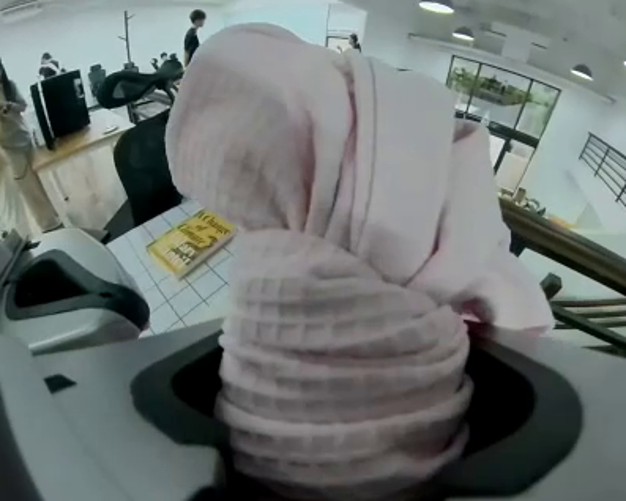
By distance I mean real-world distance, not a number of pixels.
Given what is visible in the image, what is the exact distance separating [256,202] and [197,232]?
663mm

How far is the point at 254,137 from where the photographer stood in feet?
0.254

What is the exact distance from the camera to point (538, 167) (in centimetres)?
484.8

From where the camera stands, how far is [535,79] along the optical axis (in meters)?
3.593

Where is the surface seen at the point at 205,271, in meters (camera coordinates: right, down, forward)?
(-0.280, 0.061, 0.616)

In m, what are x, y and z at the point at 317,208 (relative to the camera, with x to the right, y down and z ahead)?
(0.001, -0.014, 0.080)

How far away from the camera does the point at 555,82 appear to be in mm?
3219

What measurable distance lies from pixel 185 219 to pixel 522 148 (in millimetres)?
8356

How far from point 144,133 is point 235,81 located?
2.678 ft

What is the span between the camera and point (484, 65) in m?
4.279

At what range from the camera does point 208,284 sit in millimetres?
594

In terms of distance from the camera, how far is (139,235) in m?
0.685

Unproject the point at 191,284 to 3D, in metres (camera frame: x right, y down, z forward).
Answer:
(-0.305, 0.091, 0.587)

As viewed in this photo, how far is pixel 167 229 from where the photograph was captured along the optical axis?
0.704 meters

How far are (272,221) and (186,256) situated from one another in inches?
24.16

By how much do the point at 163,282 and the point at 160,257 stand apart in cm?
7.0

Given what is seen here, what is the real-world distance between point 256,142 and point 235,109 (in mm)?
17

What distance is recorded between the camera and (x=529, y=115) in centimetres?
431.5
